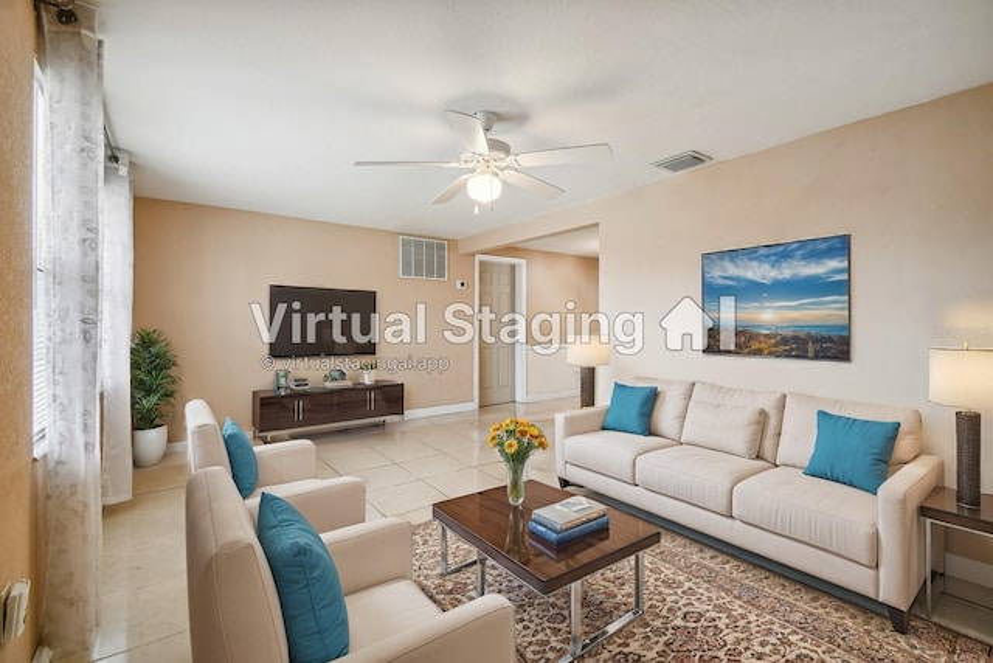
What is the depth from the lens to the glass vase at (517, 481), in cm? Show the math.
Edge pixels: (516, 461), (516, 506)
Actual span parallel to the image plane ≈ 22.5 cm
Span in pixels = 506 − 461 = 45 px
Focal length ≈ 460 px
Depth = focal length × actual span / span in pixels = 460 × 22.5 / 45 = 230.0 cm
